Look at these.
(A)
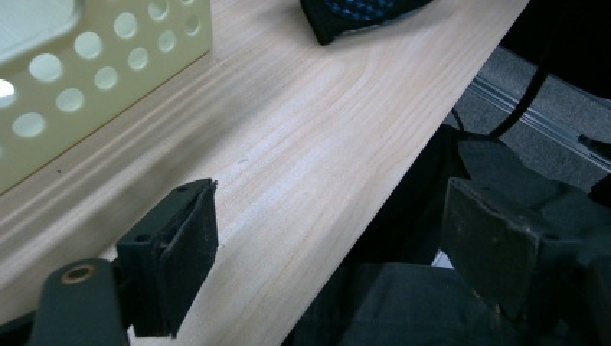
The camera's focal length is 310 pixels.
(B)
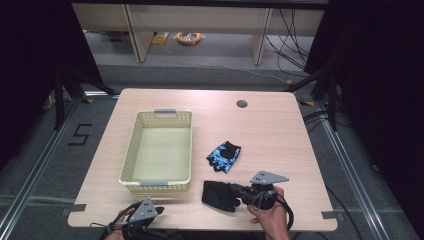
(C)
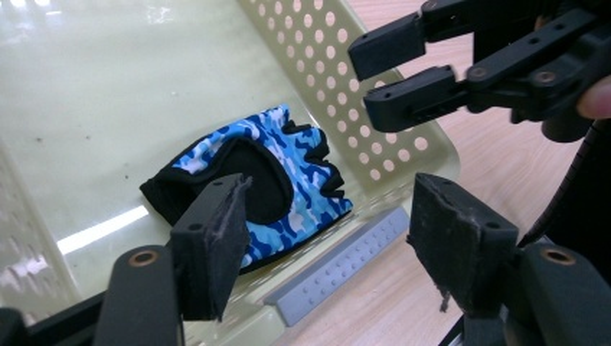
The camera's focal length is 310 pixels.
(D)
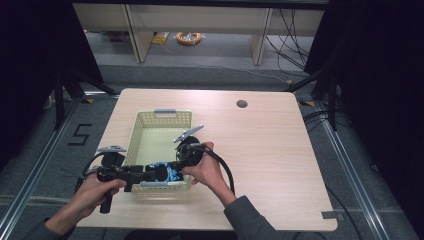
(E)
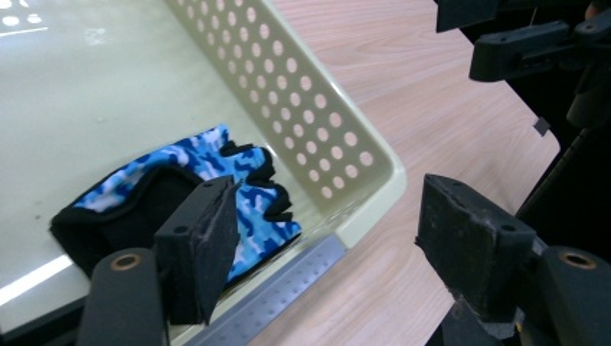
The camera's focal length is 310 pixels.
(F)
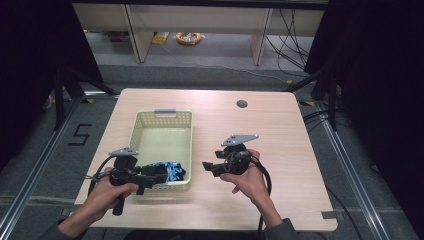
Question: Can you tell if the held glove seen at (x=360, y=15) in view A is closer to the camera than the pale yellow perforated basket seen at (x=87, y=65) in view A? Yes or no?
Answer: no

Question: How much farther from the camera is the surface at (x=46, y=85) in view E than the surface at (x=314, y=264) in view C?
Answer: 6.6 centimetres

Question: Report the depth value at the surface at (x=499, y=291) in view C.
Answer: about 7.0 centimetres

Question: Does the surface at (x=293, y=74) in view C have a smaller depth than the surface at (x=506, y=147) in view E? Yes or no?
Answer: yes

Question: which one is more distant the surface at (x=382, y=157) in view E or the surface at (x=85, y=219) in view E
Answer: the surface at (x=382, y=157) in view E

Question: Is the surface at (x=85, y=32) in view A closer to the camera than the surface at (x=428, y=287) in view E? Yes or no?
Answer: yes

